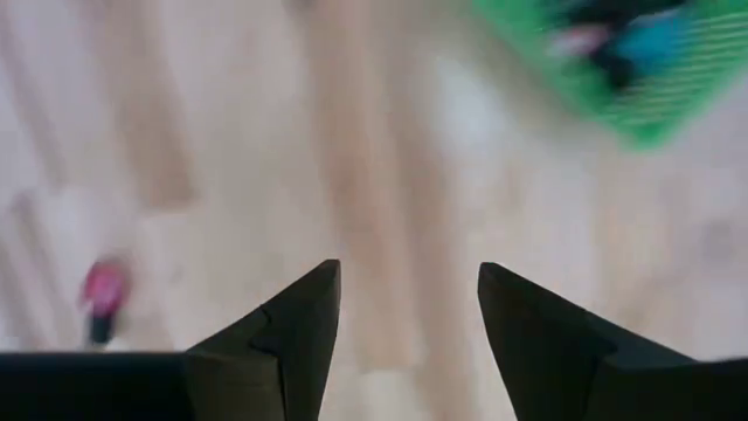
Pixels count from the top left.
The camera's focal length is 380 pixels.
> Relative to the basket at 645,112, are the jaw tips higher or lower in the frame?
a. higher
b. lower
b
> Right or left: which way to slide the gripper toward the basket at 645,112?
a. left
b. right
b
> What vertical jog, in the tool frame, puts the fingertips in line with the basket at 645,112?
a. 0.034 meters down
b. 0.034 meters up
b
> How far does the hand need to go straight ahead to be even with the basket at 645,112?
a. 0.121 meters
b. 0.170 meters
a
